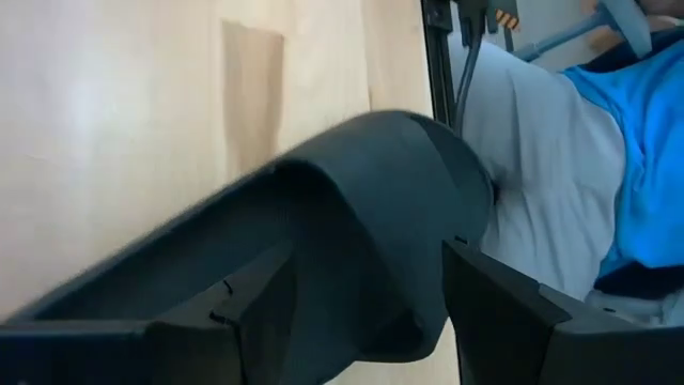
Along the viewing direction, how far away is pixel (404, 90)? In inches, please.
About 9.3 inches.
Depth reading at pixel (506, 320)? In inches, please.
About 2.7 inches.
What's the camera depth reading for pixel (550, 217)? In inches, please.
About 20.6 inches.
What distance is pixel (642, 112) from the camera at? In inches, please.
About 20.0 inches.
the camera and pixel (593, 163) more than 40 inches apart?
No.
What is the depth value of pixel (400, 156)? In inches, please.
About 5.6 inches.
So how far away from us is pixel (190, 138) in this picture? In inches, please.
About 6.3 inches.
